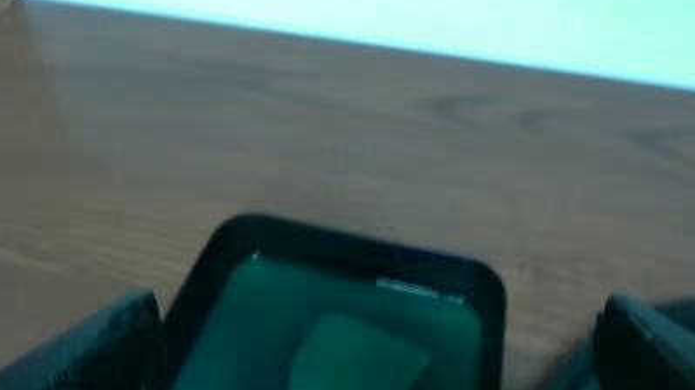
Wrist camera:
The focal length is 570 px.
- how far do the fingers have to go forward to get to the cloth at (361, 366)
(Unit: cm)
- about 14.8 cm
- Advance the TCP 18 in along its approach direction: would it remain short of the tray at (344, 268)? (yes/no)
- no
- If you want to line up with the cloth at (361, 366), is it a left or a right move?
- left
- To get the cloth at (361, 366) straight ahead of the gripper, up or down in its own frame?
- down
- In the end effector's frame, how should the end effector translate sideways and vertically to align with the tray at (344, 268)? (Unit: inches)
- 1.0 in to the left; 7.3 in down
